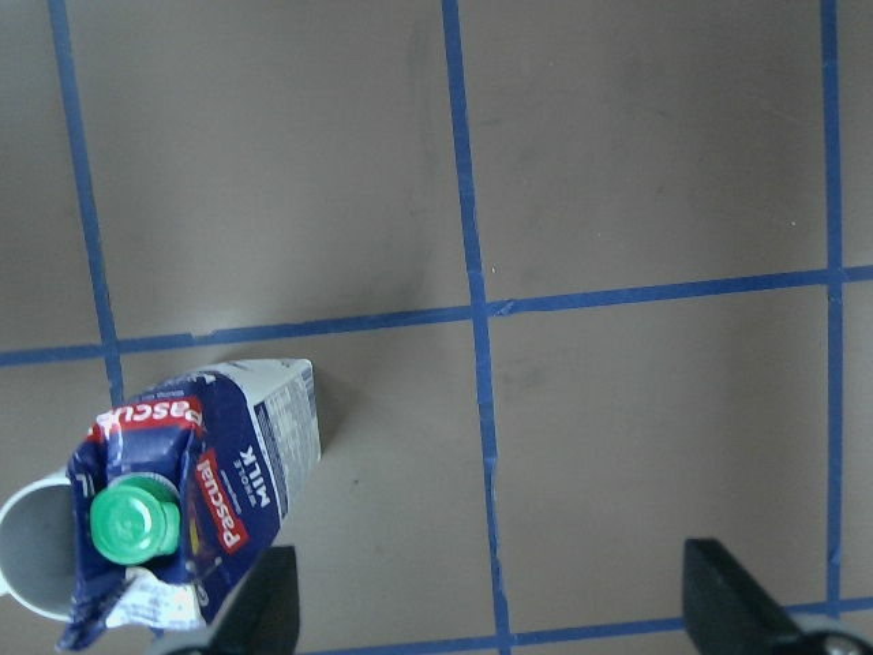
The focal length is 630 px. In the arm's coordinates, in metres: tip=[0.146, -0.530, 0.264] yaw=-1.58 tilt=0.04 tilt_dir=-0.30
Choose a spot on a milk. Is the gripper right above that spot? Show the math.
Milk: at (193, 493)
Going straight down, the gripper lands at: (454, 385)
Gap right in the image ≈ -0.108 m
Gap up in the image ≈ -0.012 m
Image right, in the arm's axes = (cos(yaw), sin(yaw)) = (cos(-1.58), sin(-1.58)) = (-0.009, -1.000)
Image up, in the arm's axes = (-sin(yaw), cos(yaw)) = (1.000, -0.009)
Move = gap right * image right + gap up * image up = -0.108 * (-0.009, -1.000) + (-0.012) * (1.000, -0.009) = (-0.011, 0.108) m
Target = tip + move = (0.146, -0.530) + (-0.011, 0.108) = (0.135, -0.422) m
Length of the move = sqrt((-0.011)^2 + 0.108^2) = 0.109 m
Lined up (within 0.02 m)? 0.109 >= 0.02, so no
